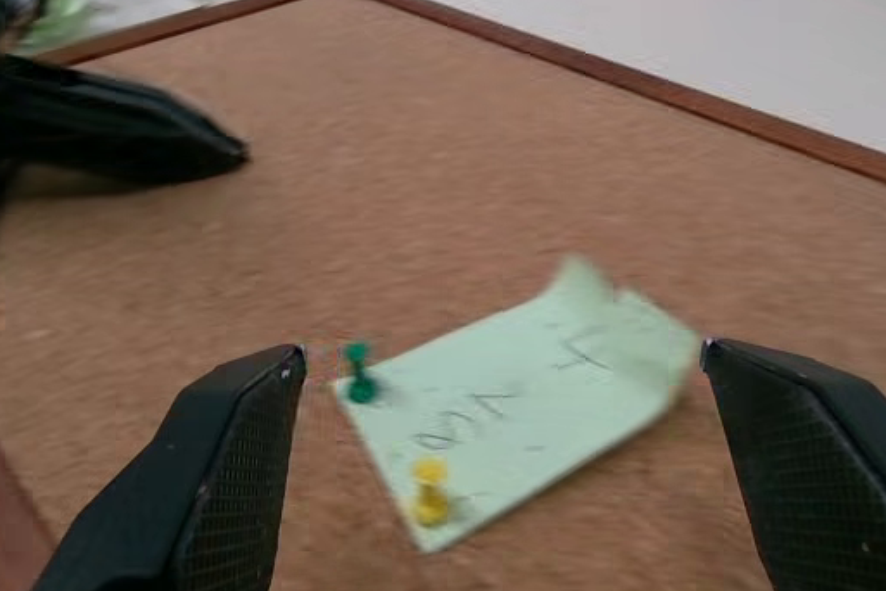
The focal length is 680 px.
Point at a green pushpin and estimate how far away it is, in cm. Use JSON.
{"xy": [361, 389], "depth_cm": 15.5}
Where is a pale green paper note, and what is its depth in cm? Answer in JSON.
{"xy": [534, 389], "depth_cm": 15.9}
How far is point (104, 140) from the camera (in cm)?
21.5
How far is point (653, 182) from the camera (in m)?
0.230
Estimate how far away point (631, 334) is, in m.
0.171
